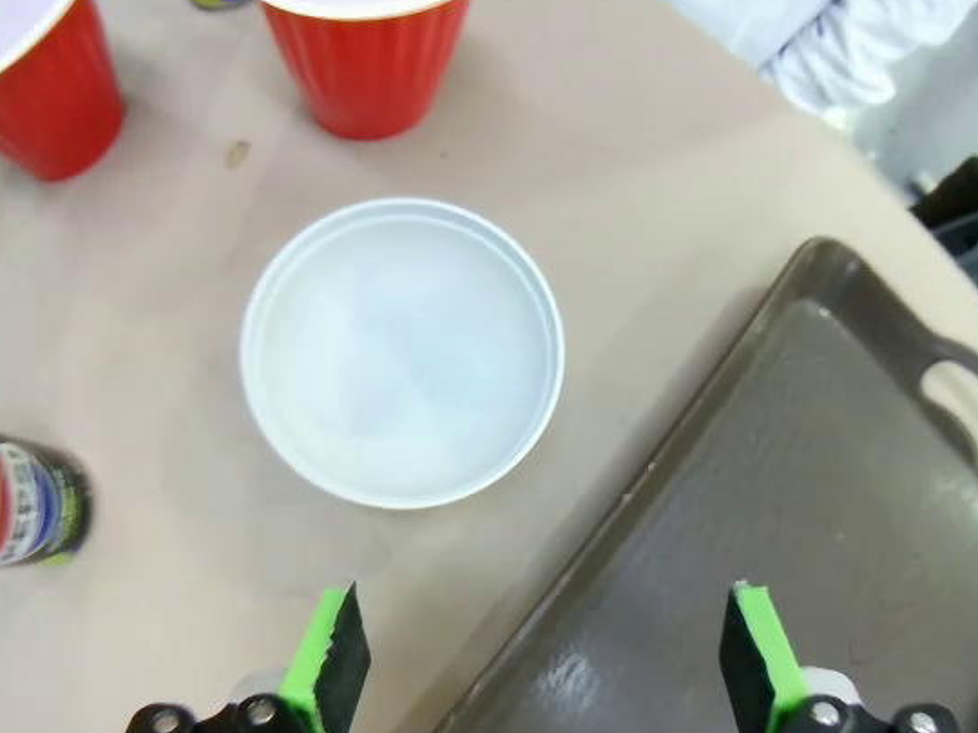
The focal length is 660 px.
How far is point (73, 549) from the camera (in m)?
0.23
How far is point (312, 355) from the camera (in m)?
0.26
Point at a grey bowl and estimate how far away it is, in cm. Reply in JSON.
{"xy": [402, 352], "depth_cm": 27.0}
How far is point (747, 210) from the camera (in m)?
0.31
